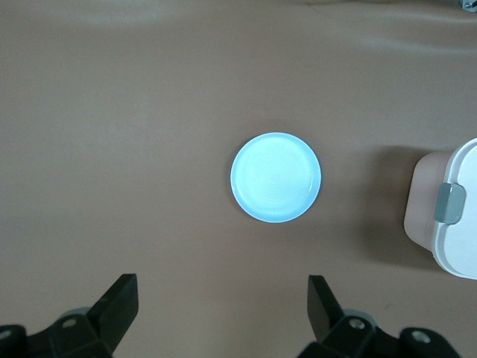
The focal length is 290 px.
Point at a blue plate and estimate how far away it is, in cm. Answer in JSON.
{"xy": [276, 175], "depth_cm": 60.9}
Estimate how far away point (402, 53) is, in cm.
59.6
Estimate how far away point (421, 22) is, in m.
0.591
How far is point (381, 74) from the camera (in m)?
0.599
